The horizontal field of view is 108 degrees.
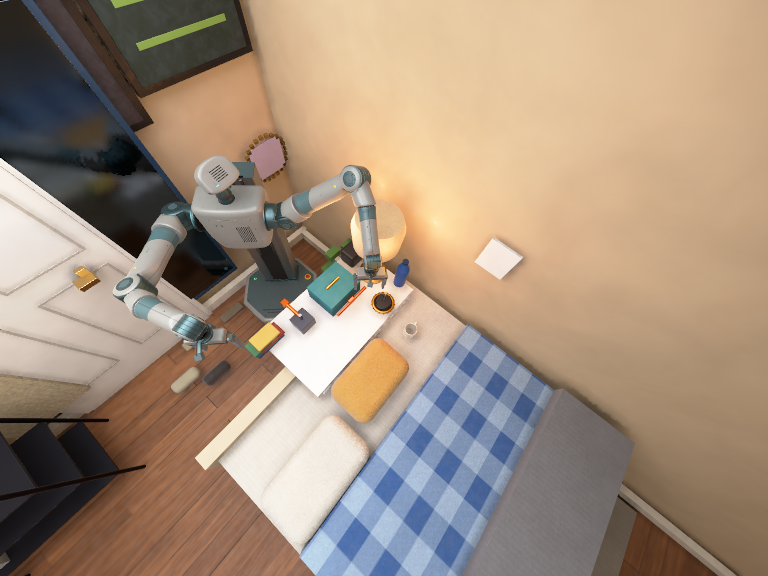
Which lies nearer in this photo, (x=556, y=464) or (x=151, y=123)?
(x=151, y=123)

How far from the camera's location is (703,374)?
40.81 inches

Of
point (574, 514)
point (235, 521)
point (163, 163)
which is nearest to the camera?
point (574, 514)

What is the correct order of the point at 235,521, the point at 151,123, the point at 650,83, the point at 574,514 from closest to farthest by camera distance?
1. the point at 650,83
2. the point at 151,123
3. the point at 574,514
4. the point at 235,521

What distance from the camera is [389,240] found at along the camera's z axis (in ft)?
4.33

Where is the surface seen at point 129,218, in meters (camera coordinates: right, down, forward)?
(-1.235, -0.337, 1.362)

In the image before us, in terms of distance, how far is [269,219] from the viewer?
129.3cm

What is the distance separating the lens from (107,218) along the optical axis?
1288 millimetres

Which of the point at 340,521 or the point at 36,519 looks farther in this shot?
the point at 36,519

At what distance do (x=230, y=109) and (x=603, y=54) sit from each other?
1.63 meters

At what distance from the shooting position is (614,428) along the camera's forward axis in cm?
148.8

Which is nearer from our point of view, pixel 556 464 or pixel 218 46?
pixel 218 46

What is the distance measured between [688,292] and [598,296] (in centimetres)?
24.9

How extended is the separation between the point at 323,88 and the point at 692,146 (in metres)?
1.33

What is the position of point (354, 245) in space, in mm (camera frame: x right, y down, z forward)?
(-152, -220, 1451)

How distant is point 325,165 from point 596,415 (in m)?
2.09

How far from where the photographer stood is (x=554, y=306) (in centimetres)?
128.8

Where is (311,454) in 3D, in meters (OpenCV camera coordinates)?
(-0.344, 0.790, 1.332)

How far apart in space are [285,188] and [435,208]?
4.550 feet

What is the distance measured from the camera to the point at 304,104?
146.0 cm

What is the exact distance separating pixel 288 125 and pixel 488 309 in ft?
5.31

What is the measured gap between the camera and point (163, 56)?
3.647ft

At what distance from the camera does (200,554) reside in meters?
1.70
